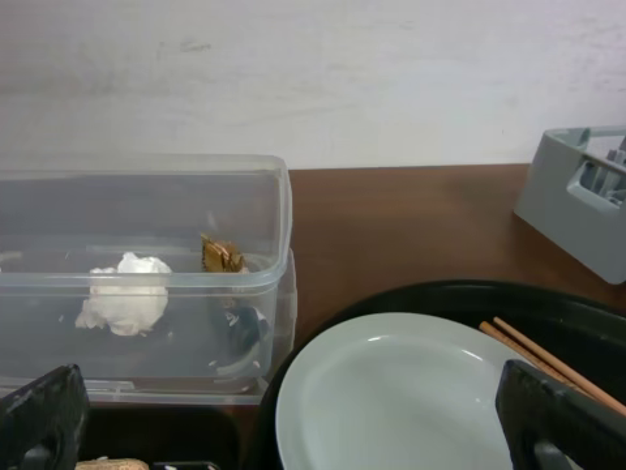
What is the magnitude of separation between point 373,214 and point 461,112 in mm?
233

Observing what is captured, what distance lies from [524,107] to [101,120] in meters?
0.605

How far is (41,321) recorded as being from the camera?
24.7cm

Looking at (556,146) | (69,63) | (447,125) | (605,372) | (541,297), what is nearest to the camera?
(605,372)

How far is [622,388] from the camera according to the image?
1.017ft

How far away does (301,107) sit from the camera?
0.587m

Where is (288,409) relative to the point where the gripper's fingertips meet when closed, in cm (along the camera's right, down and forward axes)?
(-1.0, 7.3, 16.5)

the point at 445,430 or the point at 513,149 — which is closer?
the point at 445,430

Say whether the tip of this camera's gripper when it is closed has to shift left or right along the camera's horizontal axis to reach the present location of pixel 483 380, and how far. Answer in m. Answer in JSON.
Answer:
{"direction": "right", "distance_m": 0.127}

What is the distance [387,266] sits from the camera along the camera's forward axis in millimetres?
432

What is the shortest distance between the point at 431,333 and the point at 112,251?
0.315 metres

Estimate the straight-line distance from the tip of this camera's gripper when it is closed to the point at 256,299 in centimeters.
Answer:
15.4

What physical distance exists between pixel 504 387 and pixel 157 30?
1.817ft

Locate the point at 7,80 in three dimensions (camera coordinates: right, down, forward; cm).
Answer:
(-38.2, -19.3, 50.8)

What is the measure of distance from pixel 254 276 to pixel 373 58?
0.434 meters

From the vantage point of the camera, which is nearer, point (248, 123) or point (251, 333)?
point (251, 333)

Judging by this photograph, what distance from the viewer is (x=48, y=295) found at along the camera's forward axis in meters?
0.233

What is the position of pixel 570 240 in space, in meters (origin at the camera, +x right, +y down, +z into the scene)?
(0.275, 0.006, 0.461)

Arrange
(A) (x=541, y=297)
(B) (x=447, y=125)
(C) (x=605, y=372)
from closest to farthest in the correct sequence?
1. (C) (x=605, y=372)
2. (A) (x=541, y=297)
3. (B) (x=447, y=125)

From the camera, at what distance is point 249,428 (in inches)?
10.44

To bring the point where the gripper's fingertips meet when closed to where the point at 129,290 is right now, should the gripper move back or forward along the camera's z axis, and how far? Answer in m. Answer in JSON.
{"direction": "forward", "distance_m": 0.137}

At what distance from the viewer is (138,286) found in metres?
0.231

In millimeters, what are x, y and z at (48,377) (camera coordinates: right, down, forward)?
(-53, 28, 81)

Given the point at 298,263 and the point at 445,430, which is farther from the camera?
the point at 298,263

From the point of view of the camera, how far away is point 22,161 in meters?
0.560

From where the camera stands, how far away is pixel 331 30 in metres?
0.543

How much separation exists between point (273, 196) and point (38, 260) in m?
0.241
